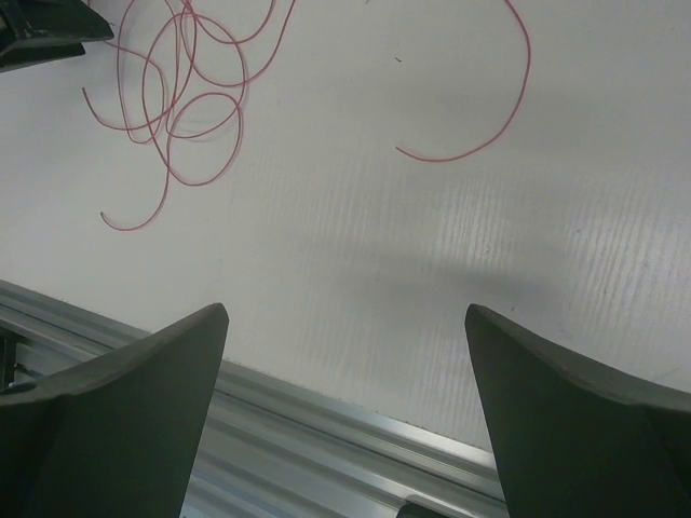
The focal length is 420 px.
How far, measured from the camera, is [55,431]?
0.064 meters

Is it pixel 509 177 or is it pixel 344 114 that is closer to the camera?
pixel 509 177

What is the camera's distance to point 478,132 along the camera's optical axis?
9.51 inches

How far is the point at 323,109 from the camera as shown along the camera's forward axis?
28.0 cm

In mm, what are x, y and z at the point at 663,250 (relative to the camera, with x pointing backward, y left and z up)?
(-209, -159, 7)

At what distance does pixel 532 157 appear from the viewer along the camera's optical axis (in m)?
0.231

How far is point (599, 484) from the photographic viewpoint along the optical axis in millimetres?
71

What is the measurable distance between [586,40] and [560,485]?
0.226 meters

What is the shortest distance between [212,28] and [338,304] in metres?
0.227

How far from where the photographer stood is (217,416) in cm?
32.8

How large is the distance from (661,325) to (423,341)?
0.404ft

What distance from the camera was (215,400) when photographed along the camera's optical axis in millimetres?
329

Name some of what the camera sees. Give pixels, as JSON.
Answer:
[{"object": "strand", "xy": [528, 66]}]

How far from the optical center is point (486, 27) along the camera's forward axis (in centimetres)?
23.7

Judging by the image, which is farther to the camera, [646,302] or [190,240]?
[190,240]

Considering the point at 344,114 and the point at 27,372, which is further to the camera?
the point at 27,372

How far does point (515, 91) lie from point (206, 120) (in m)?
0.218

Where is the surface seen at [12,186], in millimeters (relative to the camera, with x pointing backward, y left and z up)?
(-419, 336, 79)
